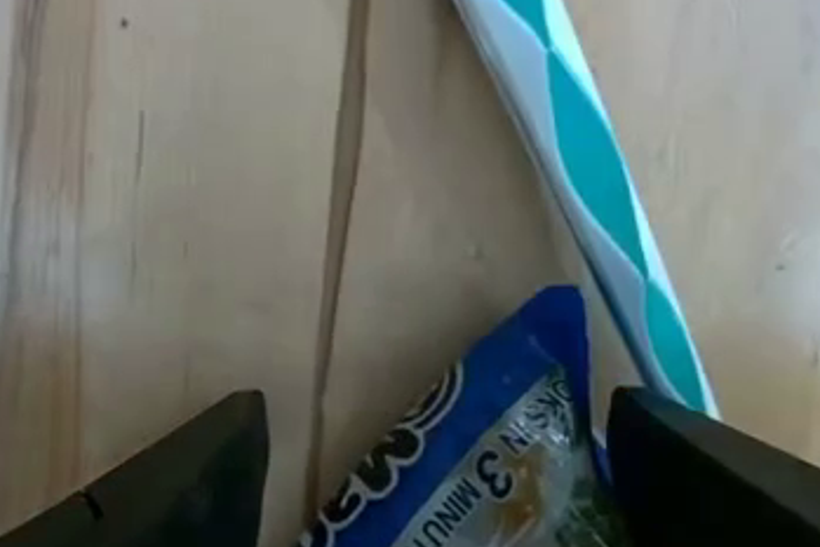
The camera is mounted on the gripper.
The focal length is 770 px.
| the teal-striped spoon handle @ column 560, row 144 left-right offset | Right by 0.013m |
